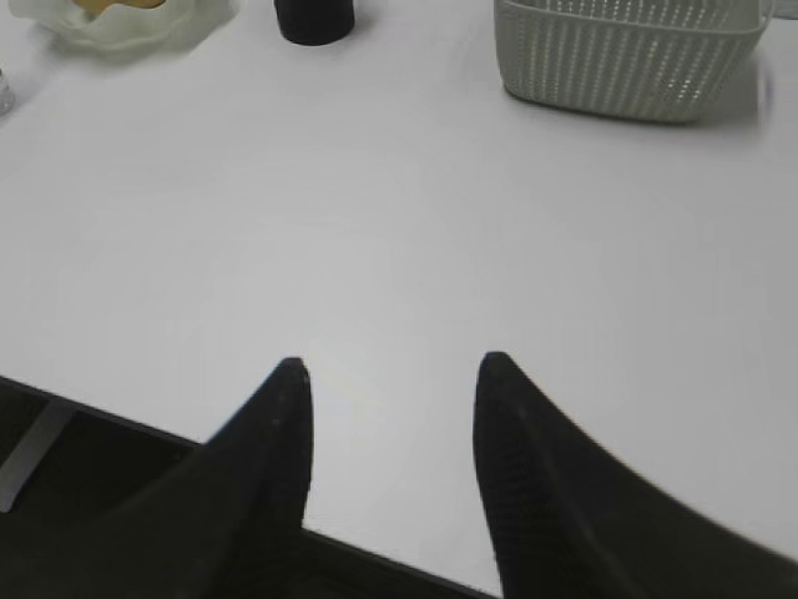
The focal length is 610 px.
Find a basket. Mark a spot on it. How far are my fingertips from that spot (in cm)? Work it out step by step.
Where the fingertips would meet: at (395, 405), depth ~ 12.1 cm
Basket: at (622, 58), depth ~ 45.2 cm
Forward = object depth - fingertip depth = 45.2 - 12.1 = 33.1 cm
Right of the fingertips ~ 16.3 cm
Down from the fingertips ~ -18.6 cm
Straight-line distance = sqrt(forward**2 + right**2 + down**2) = sqrt(33.1**2 + 16.3**2 + (-18.6)**2) = 41.3 cm
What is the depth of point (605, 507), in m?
0.070
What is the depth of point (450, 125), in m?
0.512
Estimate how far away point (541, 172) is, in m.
0.471
